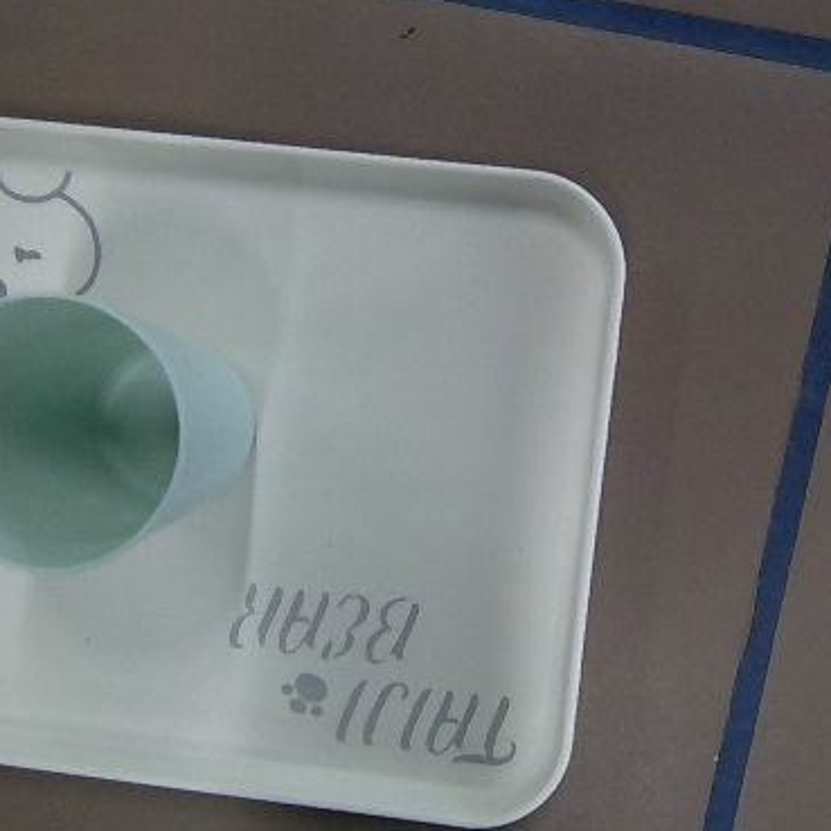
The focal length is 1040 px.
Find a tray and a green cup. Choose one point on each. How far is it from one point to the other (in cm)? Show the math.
Tray: pixel (352, 636), depth ≈ 36.4 cm
Green cup: pixel (77, 424), depth ≈ 35.2 cm
Gap in the image plane ≈ 11.7 cm
Depth gap = 36.4 − 35.2 = 1.2 cm
Distance = √(gap in the image plane² + depth gap²) = √(11.7² + 1.2²) = 11.8 cm
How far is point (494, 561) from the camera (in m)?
0.359
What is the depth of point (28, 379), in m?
0.322
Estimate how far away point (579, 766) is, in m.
0.364
